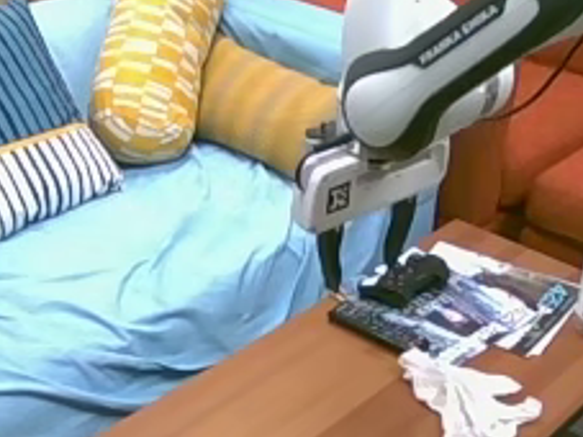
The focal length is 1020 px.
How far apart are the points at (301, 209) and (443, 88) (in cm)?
25.5
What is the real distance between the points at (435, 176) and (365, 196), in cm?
10.5
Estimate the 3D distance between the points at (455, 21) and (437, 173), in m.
0.340
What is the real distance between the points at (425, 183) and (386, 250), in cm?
9.9
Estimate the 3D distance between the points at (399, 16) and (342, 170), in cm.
16.7
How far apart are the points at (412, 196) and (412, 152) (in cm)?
25.1
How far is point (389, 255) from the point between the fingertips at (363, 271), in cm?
4.0
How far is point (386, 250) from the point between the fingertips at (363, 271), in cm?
4.1
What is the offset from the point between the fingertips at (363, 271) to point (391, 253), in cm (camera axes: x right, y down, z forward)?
3.4, -2.2, 0.9
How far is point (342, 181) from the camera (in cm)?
107.0
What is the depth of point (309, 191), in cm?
105.3
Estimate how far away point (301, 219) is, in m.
1.076
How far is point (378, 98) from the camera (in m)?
0.892
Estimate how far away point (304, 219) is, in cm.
107.3
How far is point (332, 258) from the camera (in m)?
1.138
